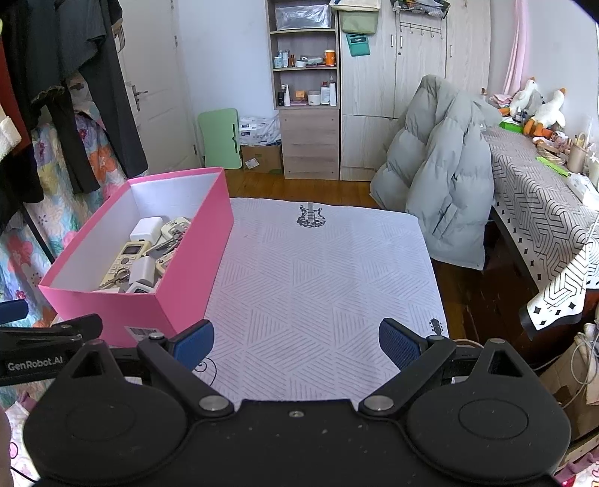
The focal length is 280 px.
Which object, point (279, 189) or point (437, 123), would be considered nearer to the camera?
point (437, 123)

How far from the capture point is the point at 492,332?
0.837 meters

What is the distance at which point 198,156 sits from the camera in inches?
95.70

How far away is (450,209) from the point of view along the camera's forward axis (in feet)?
2.713

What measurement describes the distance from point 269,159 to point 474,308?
189.7 cm

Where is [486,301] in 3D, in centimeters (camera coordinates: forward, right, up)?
(91.3, 75.9, -16.3)

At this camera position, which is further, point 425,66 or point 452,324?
point 425,66

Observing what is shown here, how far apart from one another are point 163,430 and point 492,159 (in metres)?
1.010

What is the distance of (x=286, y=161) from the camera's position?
2132 millimetres

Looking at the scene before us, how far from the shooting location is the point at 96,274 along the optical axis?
1.198 feet

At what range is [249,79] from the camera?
1938 millimetres

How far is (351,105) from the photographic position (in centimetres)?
173.7

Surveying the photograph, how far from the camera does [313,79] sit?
182.3 centimetres

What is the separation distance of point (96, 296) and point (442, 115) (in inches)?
37.87

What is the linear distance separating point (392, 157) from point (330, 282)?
83.6 centimetres

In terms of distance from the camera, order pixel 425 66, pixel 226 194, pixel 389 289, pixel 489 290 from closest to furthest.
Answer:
pixel 389 289 < pixel 226 194 < pixel 489 290 < pixel 425 66

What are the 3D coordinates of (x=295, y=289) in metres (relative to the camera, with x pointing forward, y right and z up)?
(0.375, 0.000, -0.039)

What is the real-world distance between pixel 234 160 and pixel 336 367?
248.3 cm

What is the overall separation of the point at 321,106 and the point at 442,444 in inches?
83.82

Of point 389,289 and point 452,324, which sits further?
point 452,324

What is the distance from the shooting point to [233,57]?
1808 mm

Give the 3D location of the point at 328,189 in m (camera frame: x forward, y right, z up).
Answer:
(2.074, 0.252, 0.539)

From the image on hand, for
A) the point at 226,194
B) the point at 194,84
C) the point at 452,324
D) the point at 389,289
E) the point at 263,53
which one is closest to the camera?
the point at 389,289
